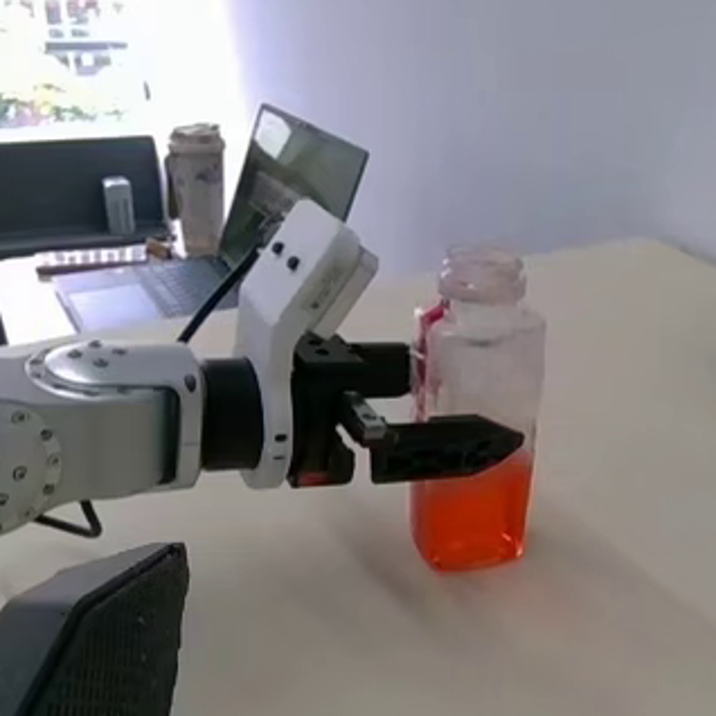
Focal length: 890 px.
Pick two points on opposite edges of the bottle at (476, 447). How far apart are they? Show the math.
Physical size ≈ 15.5 cm
Opposite edges: (473, 569), (482, 247)
Size in pixels = √((482 - 473)² + (569 - 247)²) = 322 px
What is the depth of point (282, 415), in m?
0.353
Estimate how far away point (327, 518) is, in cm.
47.0
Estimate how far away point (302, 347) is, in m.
0.362
